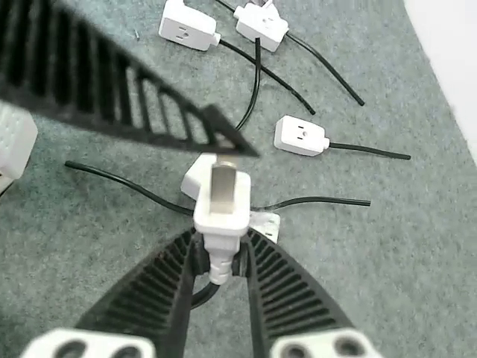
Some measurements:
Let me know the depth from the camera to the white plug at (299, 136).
I'd say 33.6cm.
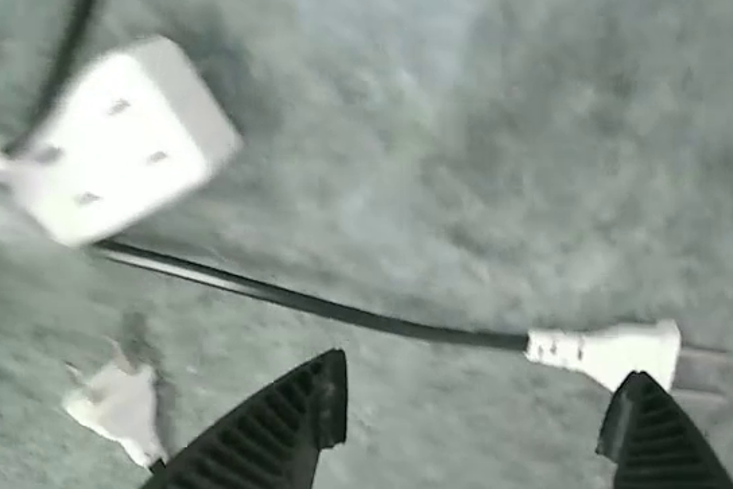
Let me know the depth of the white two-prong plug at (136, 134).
I'd say 12.9cm.
